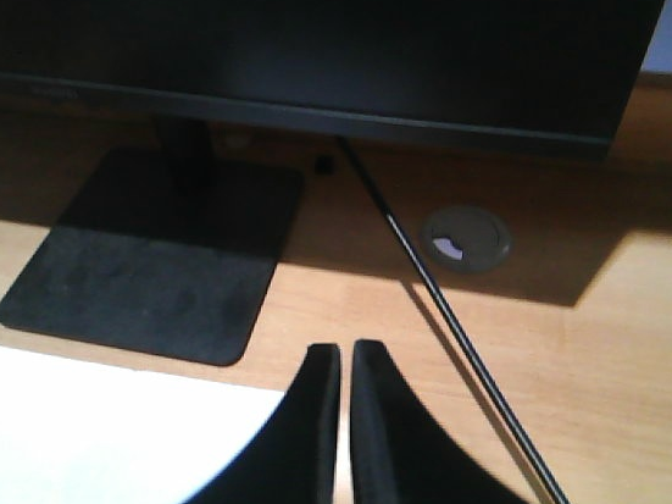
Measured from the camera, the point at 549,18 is 0.246 m away.
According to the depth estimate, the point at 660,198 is 0.464 m from the camera.
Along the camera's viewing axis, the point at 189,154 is 0.467 m out.
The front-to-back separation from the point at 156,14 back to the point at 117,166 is 0.224 m.
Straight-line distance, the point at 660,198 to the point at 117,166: 0.438 m.
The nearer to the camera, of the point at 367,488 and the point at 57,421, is the point at 367,488.
